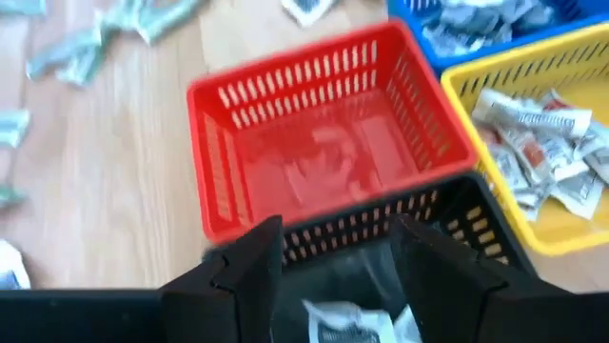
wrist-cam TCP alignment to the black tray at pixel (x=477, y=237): right: 3 inches, down: 1 inch
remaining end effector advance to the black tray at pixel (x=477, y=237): 2 inches
